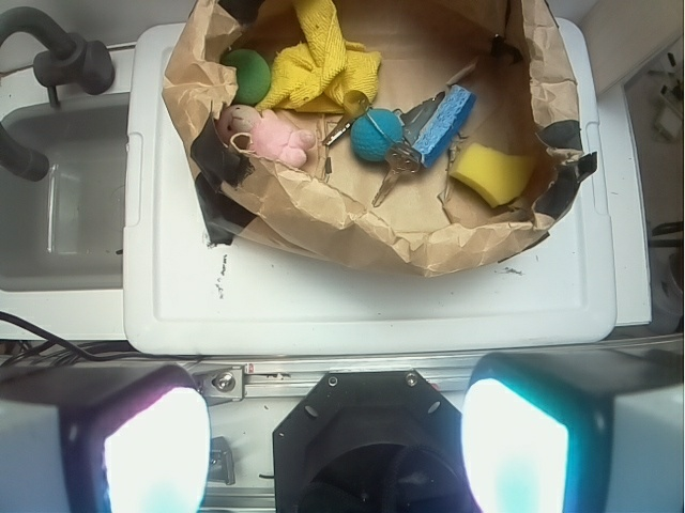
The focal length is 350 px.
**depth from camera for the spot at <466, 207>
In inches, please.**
Maybe 10.8 in.

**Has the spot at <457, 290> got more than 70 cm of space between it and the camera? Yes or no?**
no

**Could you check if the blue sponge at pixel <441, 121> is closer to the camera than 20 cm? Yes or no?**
no

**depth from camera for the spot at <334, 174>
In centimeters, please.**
That's 27.8 cm.

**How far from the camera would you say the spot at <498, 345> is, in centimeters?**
Somewhere near 27.3 cm.

